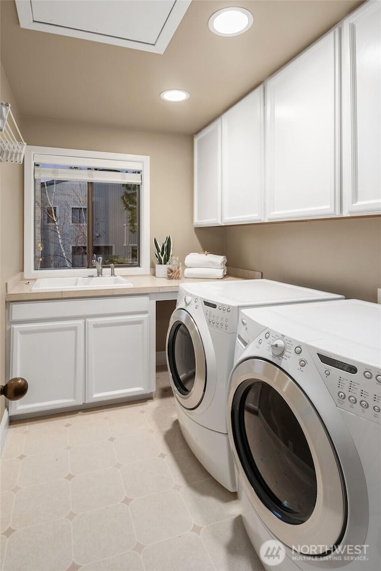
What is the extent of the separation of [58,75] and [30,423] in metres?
2.23

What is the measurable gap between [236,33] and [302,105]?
481 millimetres

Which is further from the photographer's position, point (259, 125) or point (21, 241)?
point (21, 241)

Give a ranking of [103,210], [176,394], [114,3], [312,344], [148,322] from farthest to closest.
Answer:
[103,210] > [148,322] > [176,394] > [114,3] > [312,344]

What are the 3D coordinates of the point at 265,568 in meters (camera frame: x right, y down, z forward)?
(0.27, 1.02, 1.27)

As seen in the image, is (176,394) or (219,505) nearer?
(219,505)

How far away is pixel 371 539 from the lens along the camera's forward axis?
83 cm

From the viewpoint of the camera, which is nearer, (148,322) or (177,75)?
(177,75)

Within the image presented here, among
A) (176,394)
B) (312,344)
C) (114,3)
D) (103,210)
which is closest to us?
(312,344)

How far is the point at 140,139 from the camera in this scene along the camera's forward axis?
3227 millimetres

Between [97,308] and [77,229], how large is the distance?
107cm

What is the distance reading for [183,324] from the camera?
1987 mm

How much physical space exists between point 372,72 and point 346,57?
189mm

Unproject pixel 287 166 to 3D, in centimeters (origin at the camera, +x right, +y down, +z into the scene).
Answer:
(55, -67, 201)

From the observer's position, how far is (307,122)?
1.83m

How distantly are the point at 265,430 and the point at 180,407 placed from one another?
93cm

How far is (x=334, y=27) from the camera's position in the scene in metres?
1.66

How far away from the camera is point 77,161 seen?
3021 mm

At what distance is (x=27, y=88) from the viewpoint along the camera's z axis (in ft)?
7.64

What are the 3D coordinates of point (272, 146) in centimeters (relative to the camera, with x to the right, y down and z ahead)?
(49, -84, 212)

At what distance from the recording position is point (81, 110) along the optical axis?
2.72 m

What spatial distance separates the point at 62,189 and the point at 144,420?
2088 mm

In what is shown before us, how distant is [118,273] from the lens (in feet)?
10.7
